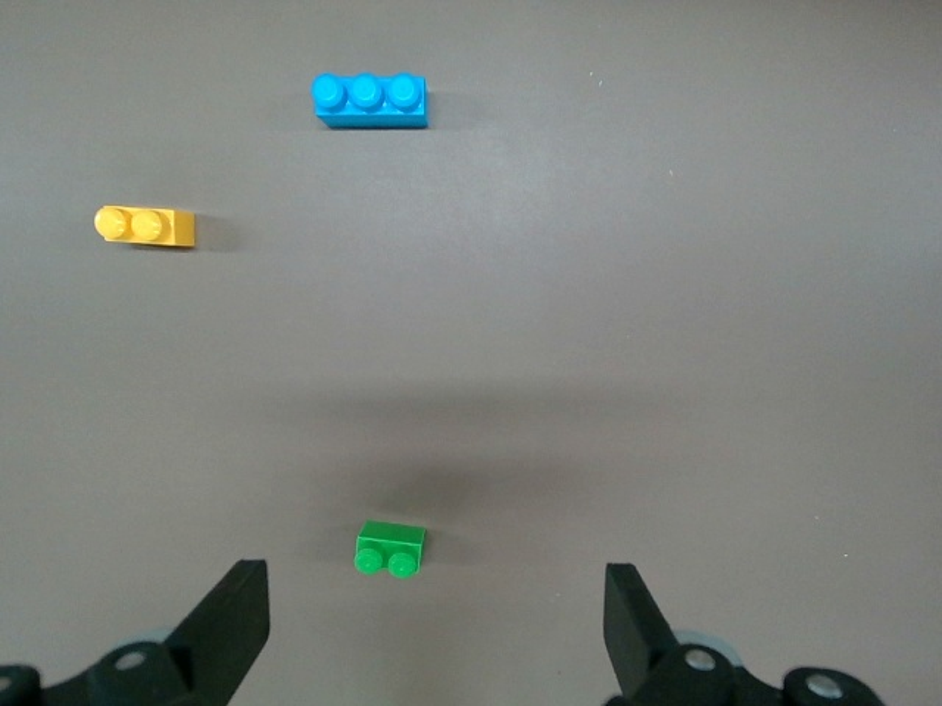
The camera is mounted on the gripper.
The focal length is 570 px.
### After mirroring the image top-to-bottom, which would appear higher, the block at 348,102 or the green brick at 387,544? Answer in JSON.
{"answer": "the green brick"}

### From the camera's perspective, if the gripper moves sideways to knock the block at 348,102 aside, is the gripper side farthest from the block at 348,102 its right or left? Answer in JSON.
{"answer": "right"}

